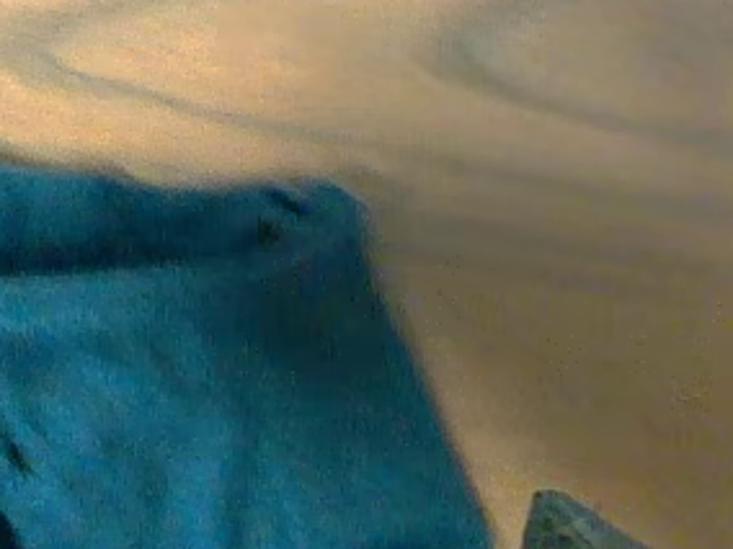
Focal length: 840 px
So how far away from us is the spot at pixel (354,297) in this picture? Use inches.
9.1
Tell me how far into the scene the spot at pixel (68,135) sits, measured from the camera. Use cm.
24.3
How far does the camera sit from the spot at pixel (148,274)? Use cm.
21.5
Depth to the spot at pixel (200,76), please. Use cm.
25.1
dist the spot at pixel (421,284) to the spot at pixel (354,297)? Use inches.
0.8
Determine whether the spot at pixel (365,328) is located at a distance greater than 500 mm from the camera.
no
